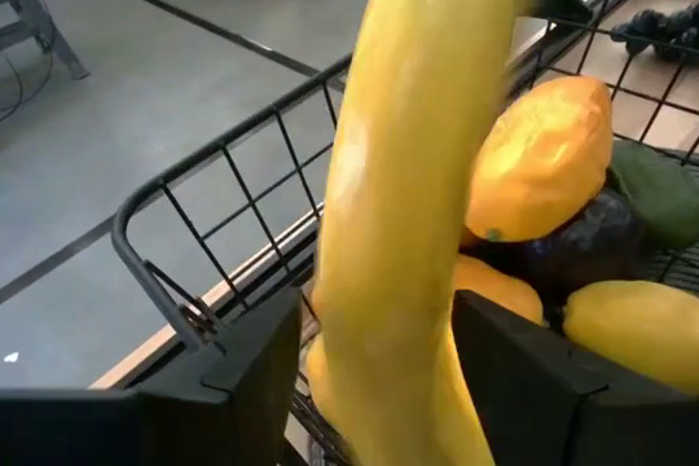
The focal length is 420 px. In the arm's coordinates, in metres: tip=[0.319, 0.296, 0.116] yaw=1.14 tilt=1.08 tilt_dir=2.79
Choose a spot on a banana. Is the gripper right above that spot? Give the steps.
Banana: at (403, 221)
Spot straight below the gripper: (386, 309)
Offset right in the picture ≈ 0.006 m
Offset up in the picture ≈ 0.003 m
Picture right, in the arm's axes = (cos(yaw), sin(yaw)) = (cos(1.14), sin(1.14)) = (0.418, 0.909)
Picture up, in the arm's axes = (-sin(yaw), cos(yaw)) = (-0.909, 0.418)
Move = offset right * picture right + offset up * picture up = 0.006 * (0.418, 0.909) + 0.003 * (-0.909, 0.418) = (0.000, 0.007) m
Target = tip + move = (0.319, 0.296) + (0.000, 0.007) = (0.319, 0.303) m
Distance to move = sqrt(0.000^2 + 0.007^2) = 0.007 m
Lined up (within 0.02 m)? 0.007 < 0.02, so yes
